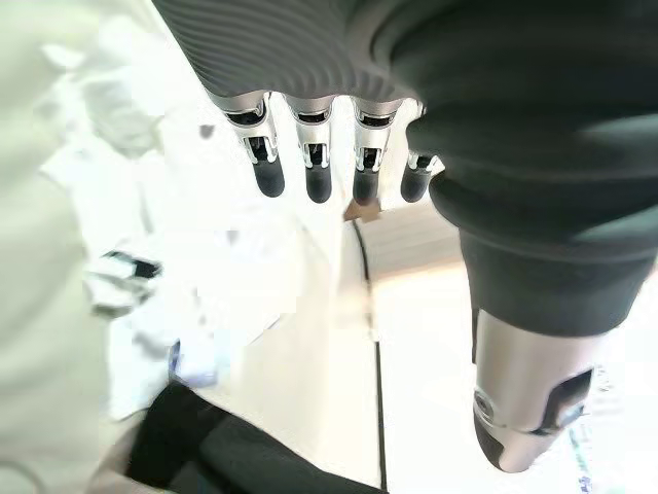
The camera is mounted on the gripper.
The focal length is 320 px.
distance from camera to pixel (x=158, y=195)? Around 37.5 centimeters.
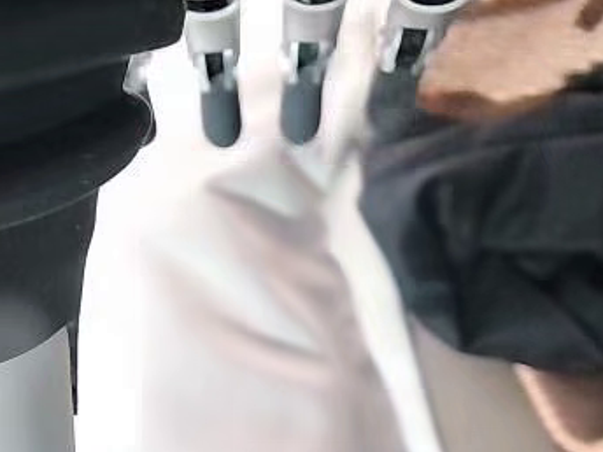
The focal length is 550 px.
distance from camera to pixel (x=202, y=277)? Around 43.5 centimeters.
